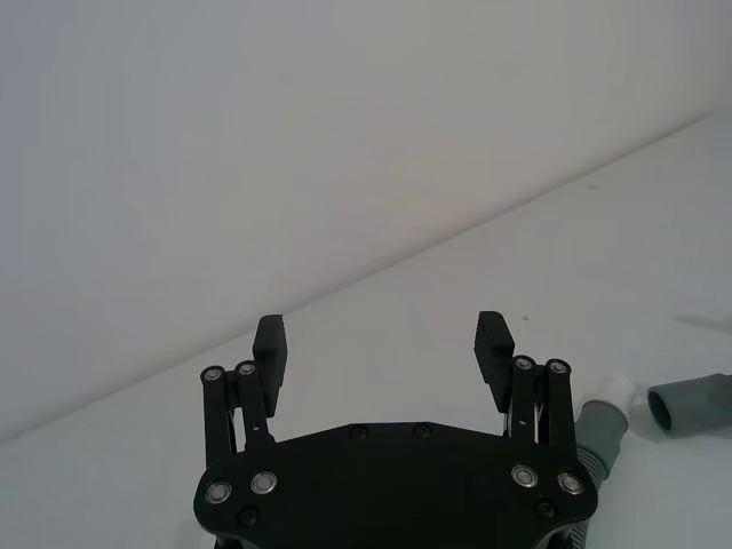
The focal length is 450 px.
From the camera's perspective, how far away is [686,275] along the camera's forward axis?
0.367 metres

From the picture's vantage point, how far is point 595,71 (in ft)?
1.668

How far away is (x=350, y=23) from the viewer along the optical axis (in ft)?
1.112

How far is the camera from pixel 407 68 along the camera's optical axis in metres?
0.381

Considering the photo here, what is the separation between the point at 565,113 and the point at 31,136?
506mm

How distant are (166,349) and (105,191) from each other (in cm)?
13.6

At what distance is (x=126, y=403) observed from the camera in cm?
32.7

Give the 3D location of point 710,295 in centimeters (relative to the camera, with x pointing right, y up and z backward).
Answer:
(26.6, -1.5, -34.2)

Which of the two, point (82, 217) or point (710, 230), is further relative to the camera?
point (710, 230)

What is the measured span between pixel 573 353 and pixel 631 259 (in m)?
0.148

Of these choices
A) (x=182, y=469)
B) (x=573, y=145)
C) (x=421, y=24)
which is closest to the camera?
(x=182, y=469)

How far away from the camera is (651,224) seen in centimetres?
44.3

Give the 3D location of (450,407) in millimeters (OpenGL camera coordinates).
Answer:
(52, -80, -274)

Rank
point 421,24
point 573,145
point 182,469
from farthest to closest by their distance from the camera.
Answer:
point 573,145, point 421,24, point 182,469

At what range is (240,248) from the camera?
36.8 cm

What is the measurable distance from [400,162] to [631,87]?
1.156 feet

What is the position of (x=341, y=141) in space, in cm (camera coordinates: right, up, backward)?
(-2.0, 11.3, -37.6)

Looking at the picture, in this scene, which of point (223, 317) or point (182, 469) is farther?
point (223, 317)

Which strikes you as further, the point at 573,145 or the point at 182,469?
the point at 573,145

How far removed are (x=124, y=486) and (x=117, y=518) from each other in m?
0.020

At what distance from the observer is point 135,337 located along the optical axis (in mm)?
350

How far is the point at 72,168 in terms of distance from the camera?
0.927 feet

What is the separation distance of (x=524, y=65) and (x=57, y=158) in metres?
0.419
